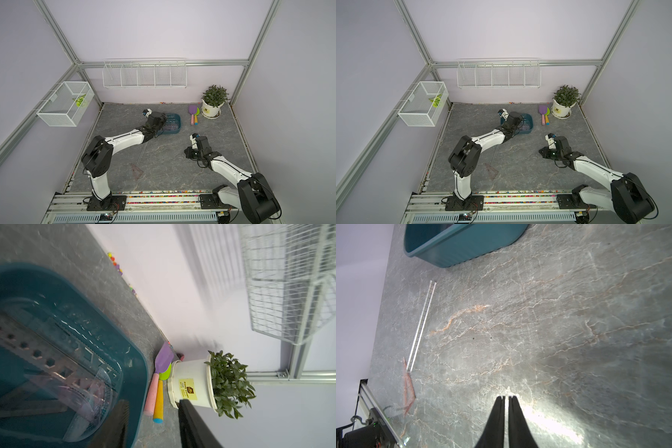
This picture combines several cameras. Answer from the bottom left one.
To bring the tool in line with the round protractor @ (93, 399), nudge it left.
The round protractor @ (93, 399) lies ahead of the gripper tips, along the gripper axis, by 88 mm.
